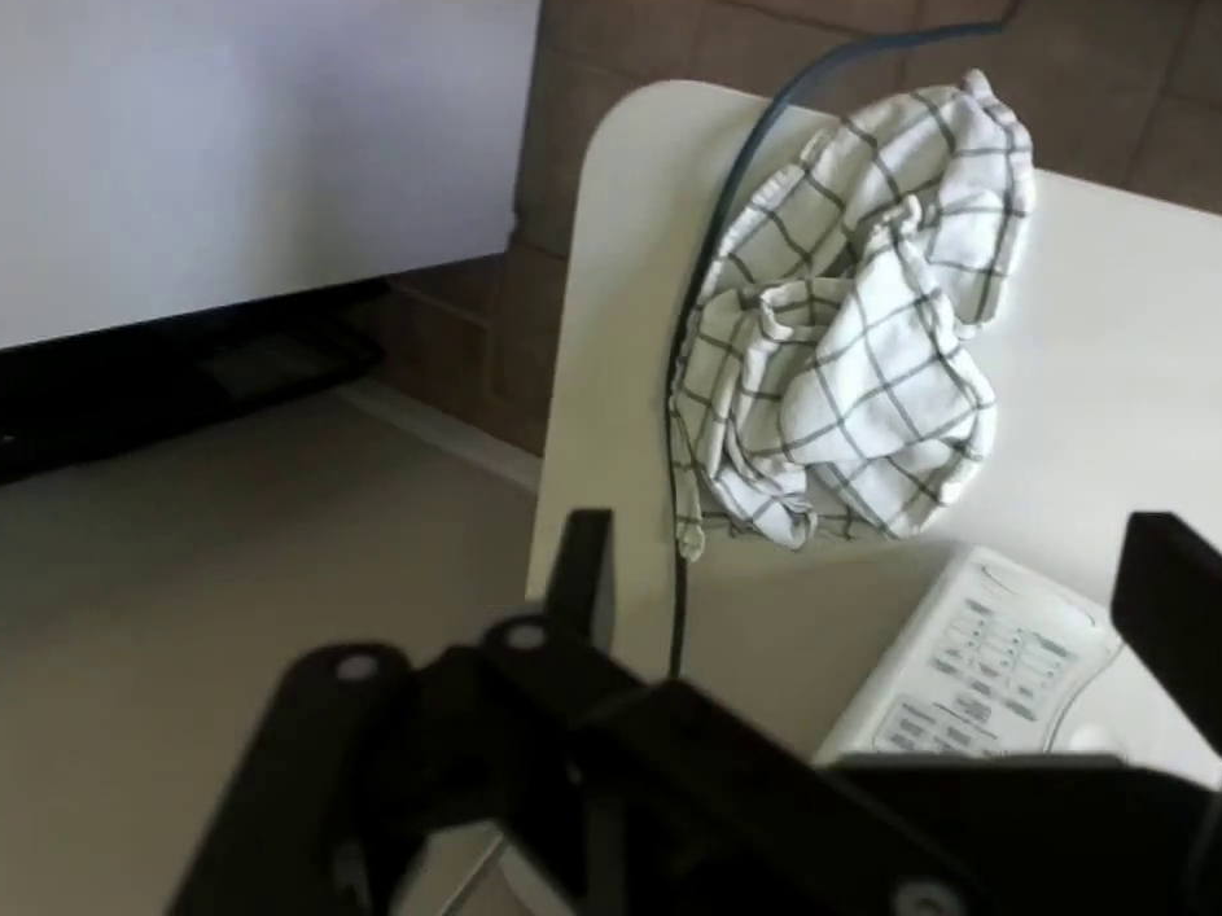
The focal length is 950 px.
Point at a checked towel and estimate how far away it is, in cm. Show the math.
Position in the image: (833, 415)
Edges: (811, 536), (885, 100)
Size in the image = √((885 − 811)² + (536 − 100)²) = 442 px
True size ≈ 27.6 cm
Depth = focal length × true size ÷ size in the image = 950 × 27.6 ÷ 442 = 59.3 cm
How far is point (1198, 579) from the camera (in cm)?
13.6
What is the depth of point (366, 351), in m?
1.966
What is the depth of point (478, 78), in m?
1.412
